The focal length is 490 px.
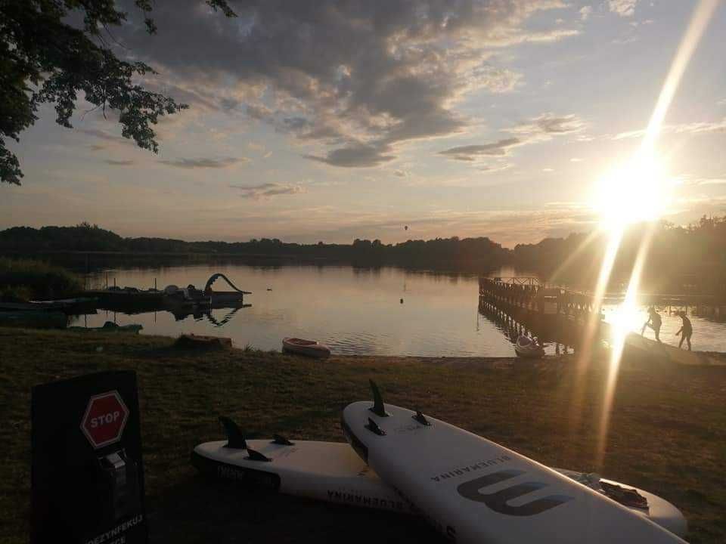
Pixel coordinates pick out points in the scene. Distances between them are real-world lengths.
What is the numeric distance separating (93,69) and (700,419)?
1269 cm

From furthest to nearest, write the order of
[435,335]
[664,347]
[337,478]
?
[435,335] → [664,347] → [337,478]

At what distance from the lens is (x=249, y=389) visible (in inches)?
374

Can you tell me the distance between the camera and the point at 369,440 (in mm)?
5055

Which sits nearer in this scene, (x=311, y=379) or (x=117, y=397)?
(x=117, y=397)

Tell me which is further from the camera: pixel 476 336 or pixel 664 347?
pixel 476 336

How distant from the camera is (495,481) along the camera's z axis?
4184 millimetres

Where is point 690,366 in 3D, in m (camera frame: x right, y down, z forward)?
(12.03, 3.46, 18.12)

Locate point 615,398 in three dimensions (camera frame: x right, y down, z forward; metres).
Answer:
(5.37, 2.70, 10.52)

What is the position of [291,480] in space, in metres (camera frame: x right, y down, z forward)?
(-0.72, 2.09, 4.96)

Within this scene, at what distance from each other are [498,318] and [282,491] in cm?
4804

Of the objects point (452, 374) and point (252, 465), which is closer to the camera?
point (252, 465)

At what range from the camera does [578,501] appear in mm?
3900

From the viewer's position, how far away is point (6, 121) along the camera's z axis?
34.3 ft

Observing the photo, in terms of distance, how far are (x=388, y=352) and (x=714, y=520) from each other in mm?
25565

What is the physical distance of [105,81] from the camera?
936 centimetres

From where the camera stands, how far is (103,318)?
43219mm

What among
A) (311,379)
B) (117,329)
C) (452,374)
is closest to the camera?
(311,379)

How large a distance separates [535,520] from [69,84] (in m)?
10.4

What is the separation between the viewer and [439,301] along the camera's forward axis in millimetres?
62156

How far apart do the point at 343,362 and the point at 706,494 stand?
1062 cm

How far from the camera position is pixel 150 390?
8961 mm

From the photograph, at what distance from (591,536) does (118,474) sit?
3.13 metres
